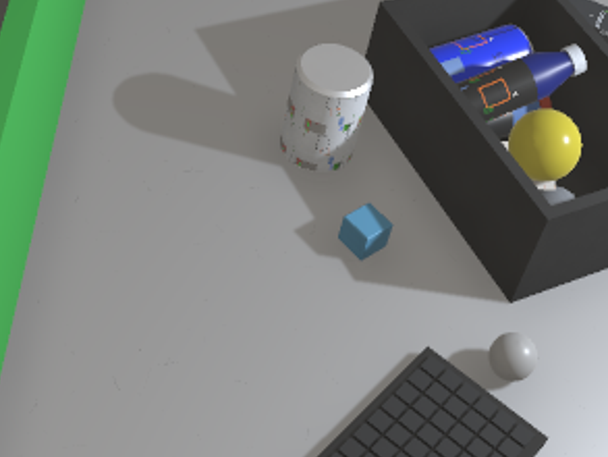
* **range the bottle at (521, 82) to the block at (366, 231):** 0.2 m
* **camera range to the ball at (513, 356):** 1.1 m
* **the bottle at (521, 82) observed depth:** 1.2 m
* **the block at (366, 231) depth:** 1.2 m
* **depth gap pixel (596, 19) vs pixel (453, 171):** 0.2 m
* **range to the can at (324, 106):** 1.2 m
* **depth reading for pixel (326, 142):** 1.2 m
